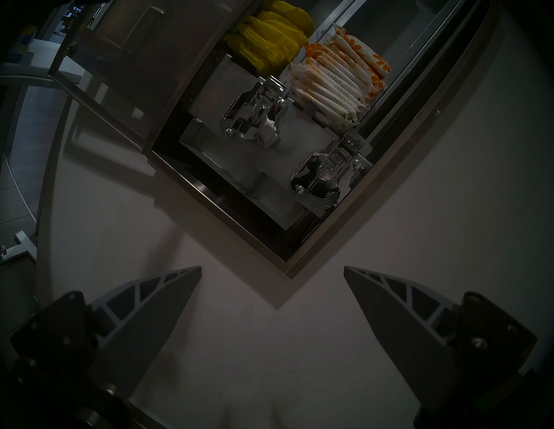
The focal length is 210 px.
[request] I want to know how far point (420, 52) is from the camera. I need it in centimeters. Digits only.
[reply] 23.5
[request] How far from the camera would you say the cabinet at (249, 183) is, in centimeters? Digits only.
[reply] 31.6
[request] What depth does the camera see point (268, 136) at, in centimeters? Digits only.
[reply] 27.3
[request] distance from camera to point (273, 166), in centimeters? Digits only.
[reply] 29.3
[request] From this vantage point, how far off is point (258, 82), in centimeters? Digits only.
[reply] 26.1
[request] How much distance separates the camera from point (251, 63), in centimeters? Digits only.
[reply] 28.5
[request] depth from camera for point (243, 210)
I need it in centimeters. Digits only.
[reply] 31.2
